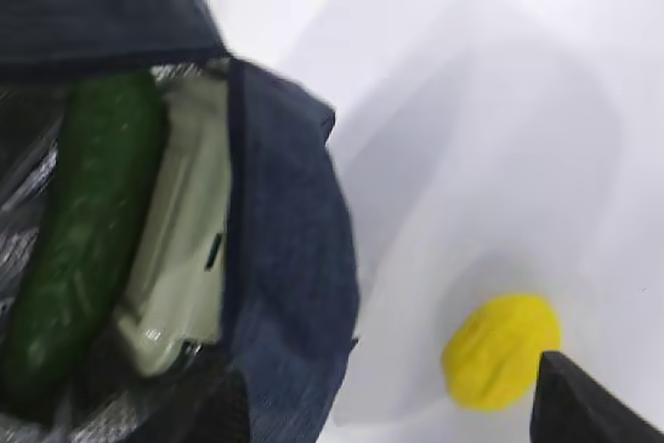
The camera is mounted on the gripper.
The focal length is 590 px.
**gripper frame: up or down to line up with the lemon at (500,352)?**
Go down.

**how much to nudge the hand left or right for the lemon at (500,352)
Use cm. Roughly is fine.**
From here, 7 cm to the right.

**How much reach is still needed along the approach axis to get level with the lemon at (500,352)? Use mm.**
183 mm along the approach axis.

